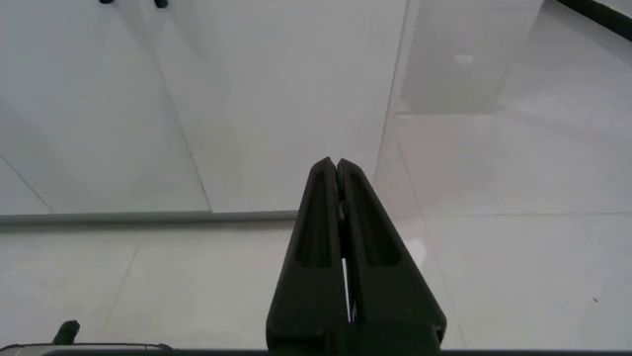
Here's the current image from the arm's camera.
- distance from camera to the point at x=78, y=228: 86.8 cm
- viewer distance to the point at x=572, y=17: 189.2 cm
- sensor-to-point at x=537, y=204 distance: 93.2 cm
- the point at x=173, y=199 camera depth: 75.4 cm
